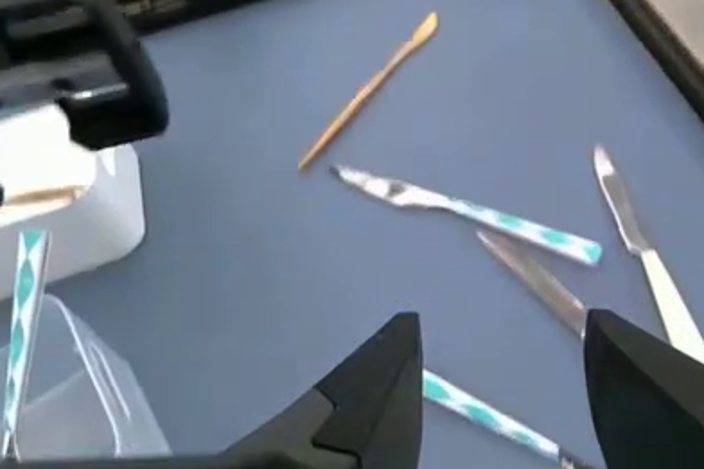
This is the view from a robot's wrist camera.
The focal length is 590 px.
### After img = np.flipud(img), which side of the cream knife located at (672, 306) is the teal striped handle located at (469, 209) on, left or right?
Left.

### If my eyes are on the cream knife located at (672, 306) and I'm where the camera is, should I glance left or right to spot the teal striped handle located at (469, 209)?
Left.

